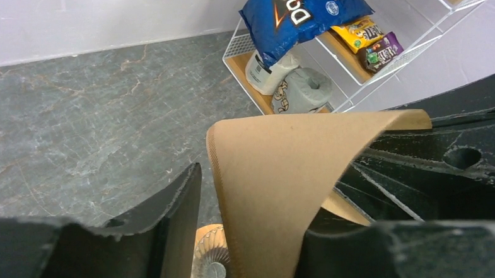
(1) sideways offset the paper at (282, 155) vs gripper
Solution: For the paper: 2.0 centimeters right.
